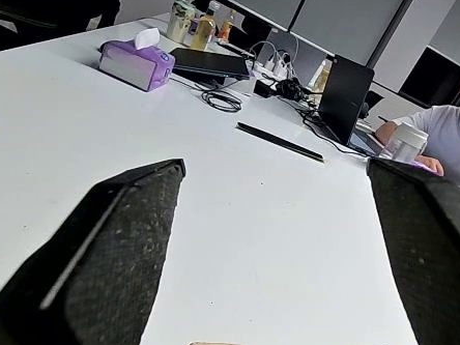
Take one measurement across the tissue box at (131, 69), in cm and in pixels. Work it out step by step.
Physical size ≈ 6.3 cm
Edges: (127, 82), (141, 48)
Size in pixels = √((141 − 127)² + (82 − 48)²) = 37 px
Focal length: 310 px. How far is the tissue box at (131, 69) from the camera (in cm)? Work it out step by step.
Depth = focal length × physical size / size in pixels = 310 × 6.3 / 37 = 52.8 cm
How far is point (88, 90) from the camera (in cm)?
46.2
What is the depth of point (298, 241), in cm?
36.8
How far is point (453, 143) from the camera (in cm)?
120.4
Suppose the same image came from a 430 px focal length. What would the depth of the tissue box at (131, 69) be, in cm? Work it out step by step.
Depth = focal length × physical size / size in pixels = 430 × 6.3 / 37 = 73.2 cm
